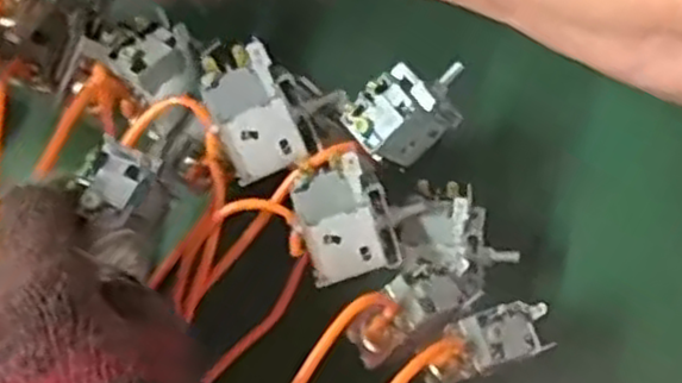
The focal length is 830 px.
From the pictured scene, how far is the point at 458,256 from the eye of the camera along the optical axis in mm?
376

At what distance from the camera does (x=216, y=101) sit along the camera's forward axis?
362 millimetres

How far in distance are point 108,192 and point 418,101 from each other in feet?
0.431

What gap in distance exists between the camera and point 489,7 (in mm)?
348

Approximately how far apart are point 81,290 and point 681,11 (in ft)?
0.790

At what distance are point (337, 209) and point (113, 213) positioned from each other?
3.48 inches

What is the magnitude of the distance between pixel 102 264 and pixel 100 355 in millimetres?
49

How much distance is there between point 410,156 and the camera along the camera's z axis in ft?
1.250

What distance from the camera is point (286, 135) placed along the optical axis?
36.8 cm

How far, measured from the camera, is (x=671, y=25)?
12.25 inches

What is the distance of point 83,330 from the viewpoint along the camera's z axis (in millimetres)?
288

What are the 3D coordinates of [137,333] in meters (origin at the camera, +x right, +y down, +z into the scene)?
(-0.071, 0.051, 0.305)

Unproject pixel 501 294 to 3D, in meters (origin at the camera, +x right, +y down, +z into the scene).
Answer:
(0.081, 0.052, 0.406)

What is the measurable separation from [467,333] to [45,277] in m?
0.162

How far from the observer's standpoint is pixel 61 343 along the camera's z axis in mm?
283

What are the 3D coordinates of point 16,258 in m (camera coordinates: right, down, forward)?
(-0.109, 0.024, 0.301)

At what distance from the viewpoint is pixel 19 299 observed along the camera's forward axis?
28.7 cm

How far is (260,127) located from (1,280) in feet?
0.391
